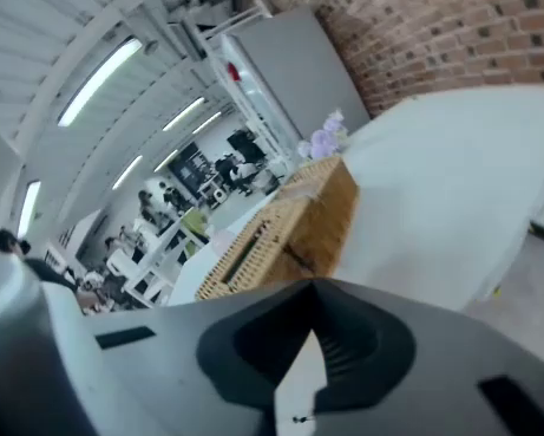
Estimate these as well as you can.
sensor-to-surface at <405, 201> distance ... 226 mm
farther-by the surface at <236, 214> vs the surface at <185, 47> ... 1783 mm
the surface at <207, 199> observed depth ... 5369 mm
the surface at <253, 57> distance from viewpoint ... 739 mm
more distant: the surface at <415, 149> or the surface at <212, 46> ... the surface at <212, 46>
